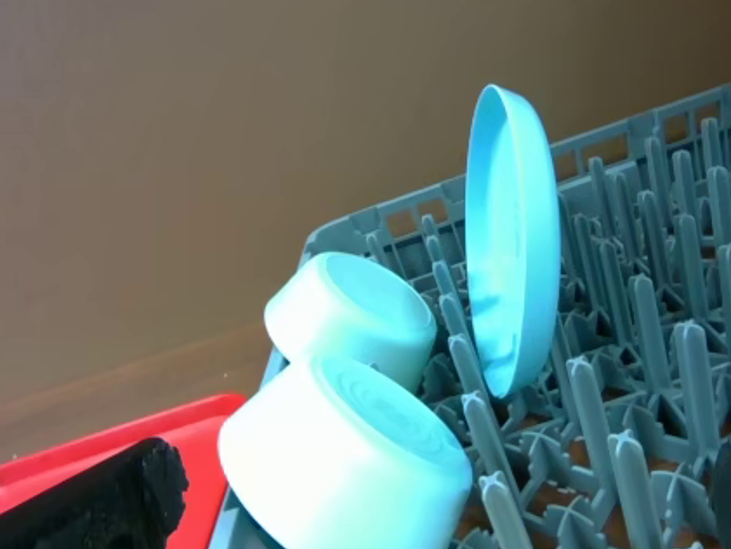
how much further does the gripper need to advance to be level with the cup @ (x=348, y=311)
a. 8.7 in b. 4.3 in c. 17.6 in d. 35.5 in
a.
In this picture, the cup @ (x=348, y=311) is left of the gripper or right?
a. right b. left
b.
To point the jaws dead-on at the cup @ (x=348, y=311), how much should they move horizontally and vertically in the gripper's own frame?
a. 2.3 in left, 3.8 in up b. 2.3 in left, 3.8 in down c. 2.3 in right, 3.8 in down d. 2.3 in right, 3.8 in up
b.
